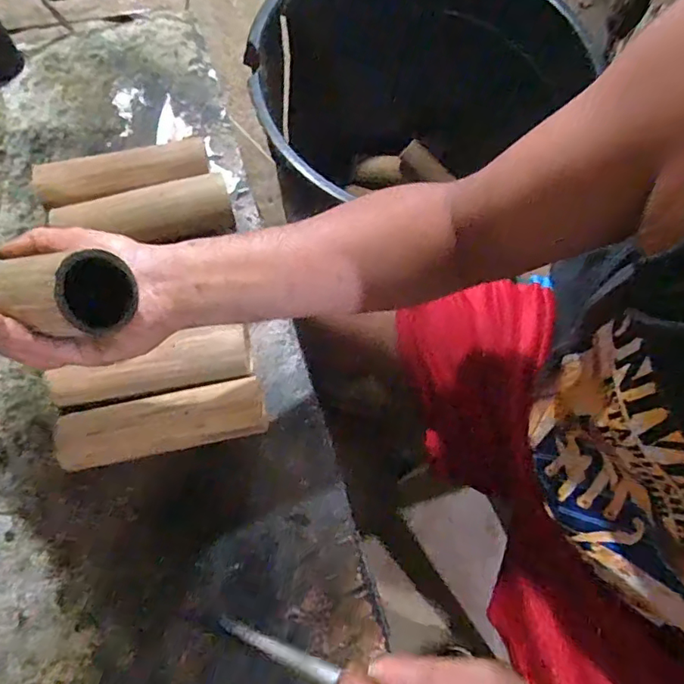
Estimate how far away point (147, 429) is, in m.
0.447
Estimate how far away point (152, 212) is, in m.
0.521
